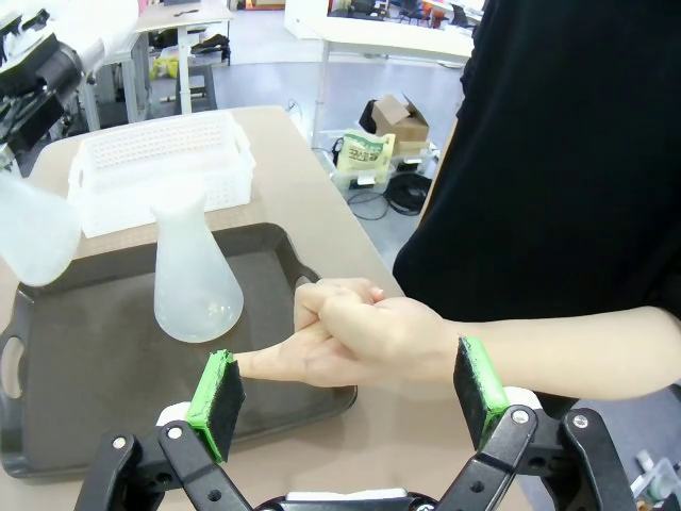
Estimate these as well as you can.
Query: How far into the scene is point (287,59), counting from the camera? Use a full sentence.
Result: Seen from the camera, point (287,59) lies at a depth of 3.973 m.
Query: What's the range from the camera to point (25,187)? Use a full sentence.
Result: Point (25,187) lies at roughly 0.273 m from the camera.
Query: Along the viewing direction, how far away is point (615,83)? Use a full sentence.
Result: In camera coordinates, point (615,83) has a depth of 0.226 m.
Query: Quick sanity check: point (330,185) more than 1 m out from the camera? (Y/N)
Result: N
